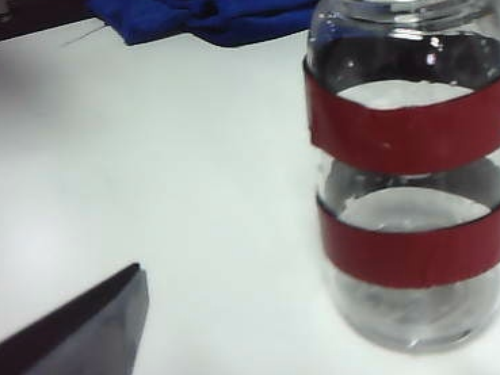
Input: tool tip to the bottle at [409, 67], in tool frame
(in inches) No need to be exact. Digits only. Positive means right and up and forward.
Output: 1, 1, 3
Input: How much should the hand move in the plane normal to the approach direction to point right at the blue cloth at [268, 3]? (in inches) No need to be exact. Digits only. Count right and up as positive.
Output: -2, -4
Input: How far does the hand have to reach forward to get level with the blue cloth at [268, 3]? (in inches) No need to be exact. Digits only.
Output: 15
